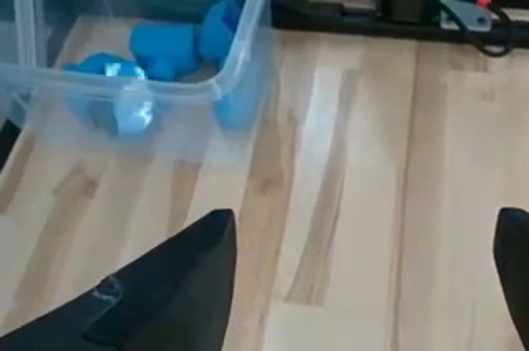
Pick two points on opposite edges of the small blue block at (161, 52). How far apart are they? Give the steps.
True size ≈ 6.2 cm
Endpoints: (131, 52), (196, 52)
Size in pixels = 196 − 131 = 65 px
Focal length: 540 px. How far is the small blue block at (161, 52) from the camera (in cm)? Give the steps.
Depth = focal length × true size ÷ size in pixels = 540 × 6.2 ÷ 65 = 51.5 cm
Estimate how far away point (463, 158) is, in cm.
49.0
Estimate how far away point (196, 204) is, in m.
0.48
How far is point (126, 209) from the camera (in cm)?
47.8
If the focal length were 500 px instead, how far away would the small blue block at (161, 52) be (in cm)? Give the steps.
Depth = focal length × true size ÷ size in pixels = 500 × 6.2 ÷ 65 = 47.7 cm
